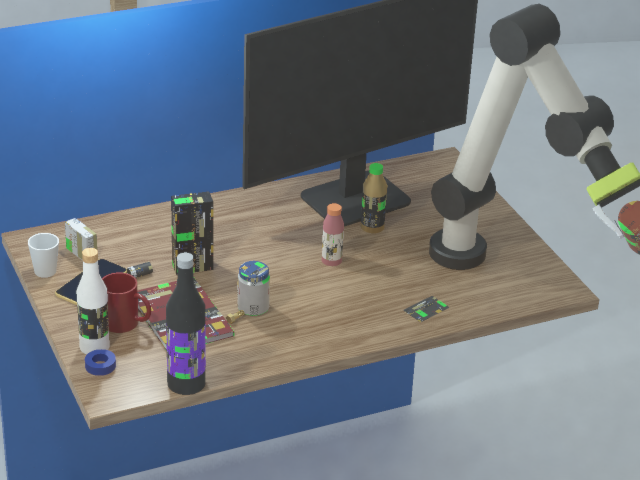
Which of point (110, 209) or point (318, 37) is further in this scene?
point (110, 209)

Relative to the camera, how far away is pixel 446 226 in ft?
11.801

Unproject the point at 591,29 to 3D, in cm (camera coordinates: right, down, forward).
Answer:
(108.7, -84.3, 657.8)

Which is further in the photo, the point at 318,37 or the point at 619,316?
the point at 619,316

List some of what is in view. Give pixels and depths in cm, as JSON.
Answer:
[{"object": "monitor", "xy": [353, 92], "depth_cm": 365.8}, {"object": "bottle", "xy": [92, 305], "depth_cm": 324.2}]

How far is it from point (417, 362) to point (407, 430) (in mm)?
312

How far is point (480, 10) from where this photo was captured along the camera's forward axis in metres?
6.446

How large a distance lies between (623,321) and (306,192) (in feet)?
5.192

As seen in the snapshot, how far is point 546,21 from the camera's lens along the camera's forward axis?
10.648ft

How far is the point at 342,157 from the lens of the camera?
373.9 centimetres

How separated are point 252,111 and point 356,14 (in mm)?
309

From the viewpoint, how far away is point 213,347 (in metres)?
3.347

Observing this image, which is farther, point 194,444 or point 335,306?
point 194,444

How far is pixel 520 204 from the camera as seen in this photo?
557.7 centimetres

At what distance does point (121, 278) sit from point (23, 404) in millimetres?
861

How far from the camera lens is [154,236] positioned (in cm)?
367.6

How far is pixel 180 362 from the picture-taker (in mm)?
3173

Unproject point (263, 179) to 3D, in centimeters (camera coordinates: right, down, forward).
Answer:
(-12.5, -13.4, 363.9)
